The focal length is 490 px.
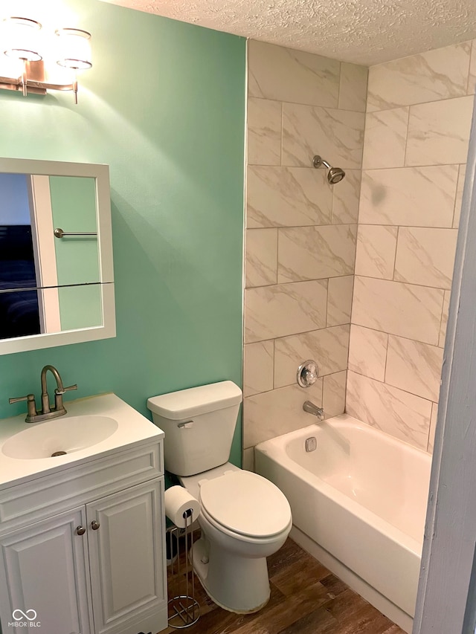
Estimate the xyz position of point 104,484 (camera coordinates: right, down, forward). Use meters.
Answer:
(-0.48, 0.60, 1.75)

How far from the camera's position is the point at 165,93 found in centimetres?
209

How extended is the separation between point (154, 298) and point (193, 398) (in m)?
0.50

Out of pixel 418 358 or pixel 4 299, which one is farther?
pixel 418 358

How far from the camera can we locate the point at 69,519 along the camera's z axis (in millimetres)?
1696

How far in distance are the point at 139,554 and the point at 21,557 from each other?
45 cm

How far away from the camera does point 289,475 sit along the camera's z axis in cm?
250

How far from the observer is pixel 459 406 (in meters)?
0.58

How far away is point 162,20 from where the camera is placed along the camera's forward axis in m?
2.02

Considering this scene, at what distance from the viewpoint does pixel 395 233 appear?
8.76 feet

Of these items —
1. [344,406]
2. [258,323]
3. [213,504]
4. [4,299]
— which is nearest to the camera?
[4,299]

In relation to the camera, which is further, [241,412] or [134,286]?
[241,412]

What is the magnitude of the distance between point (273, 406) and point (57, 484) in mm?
1363

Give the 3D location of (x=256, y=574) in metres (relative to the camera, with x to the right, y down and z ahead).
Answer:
(0.08, 1.13, 2.15)

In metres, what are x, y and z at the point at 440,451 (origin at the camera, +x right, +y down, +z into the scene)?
(0.25, 0.17, 0.62)

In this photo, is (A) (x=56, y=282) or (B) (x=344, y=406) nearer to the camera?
(A) (x=56, y=282)

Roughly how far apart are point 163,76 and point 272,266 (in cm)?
102

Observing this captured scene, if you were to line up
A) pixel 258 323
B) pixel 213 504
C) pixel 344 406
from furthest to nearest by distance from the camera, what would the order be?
pixel 344 406 → pixel 258 323 → pixel 213 504

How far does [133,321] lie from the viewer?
219cm

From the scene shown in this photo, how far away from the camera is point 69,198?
1853 mm

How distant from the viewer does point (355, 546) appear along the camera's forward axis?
221 cm

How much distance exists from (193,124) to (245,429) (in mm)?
1558

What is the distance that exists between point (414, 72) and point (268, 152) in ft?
2.77
